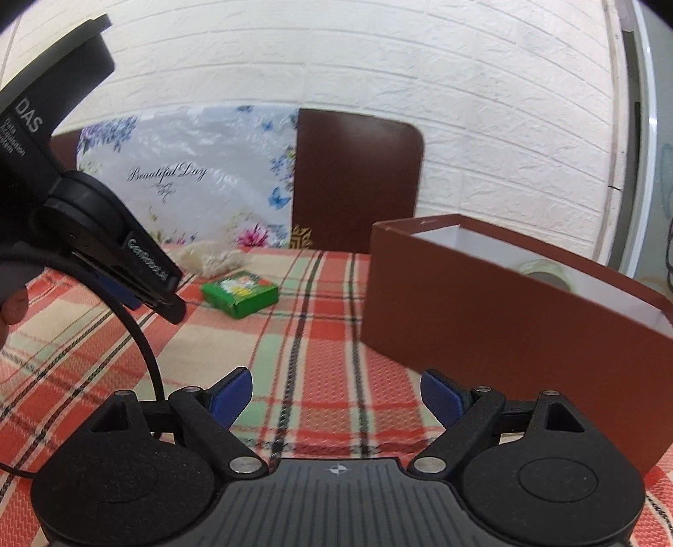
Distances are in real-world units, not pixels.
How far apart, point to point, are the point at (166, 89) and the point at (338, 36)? 33.2 centimeters.
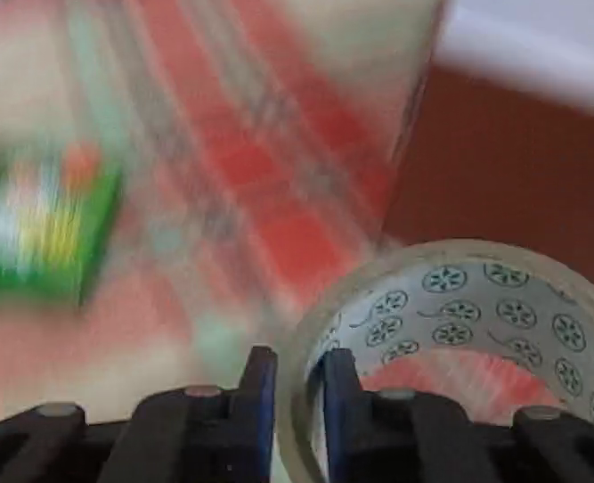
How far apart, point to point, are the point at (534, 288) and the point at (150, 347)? 14.5 centimeters.
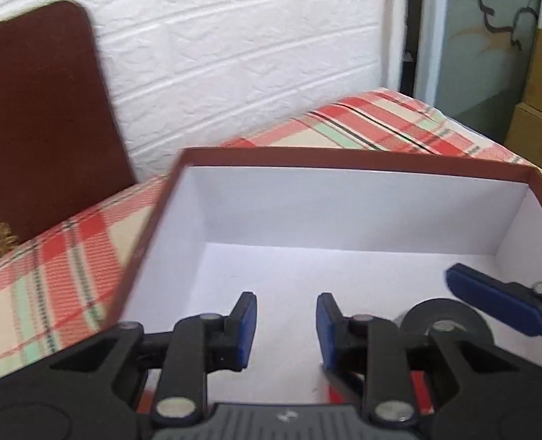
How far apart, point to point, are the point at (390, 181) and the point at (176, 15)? 31.2 centimeters.
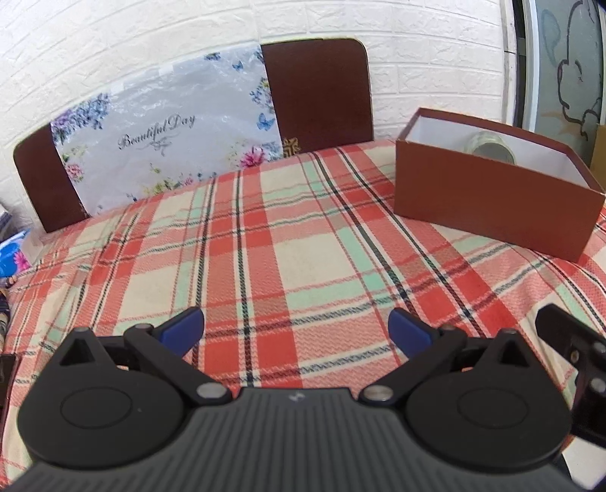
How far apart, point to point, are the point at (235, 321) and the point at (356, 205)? 23.5 centimeters.
